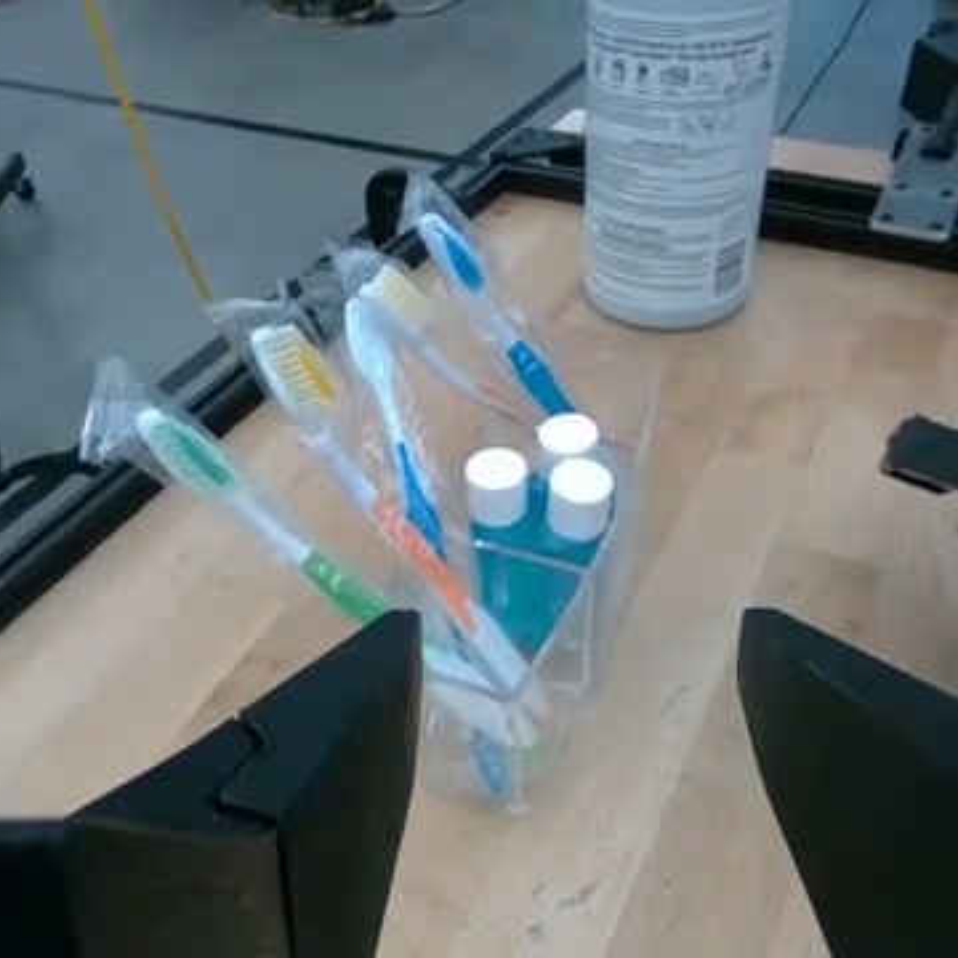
With 12 o'clock as straight ahead, which is closer to the direction of the green-bristled toothbrush located at 184,451 for a viewer at the camera looking where it looks: 3 o'clock or 9 o'clock?
Answer: 9 o'clock.
If the blue-bristled toothbrush located at 368,347 were knocked directly away from the white cap located at 581,480, would it slide toward the right or left edge of the picture?
Answer: Left.
Suppose I rotate this shot 90° counterclockwise to make it portrait. Will the green-bristled toothbrush located at 184,451 sit higher or lower in the frame than the blue-bristled toothbrush located at 368,347?
Answer: Lower.
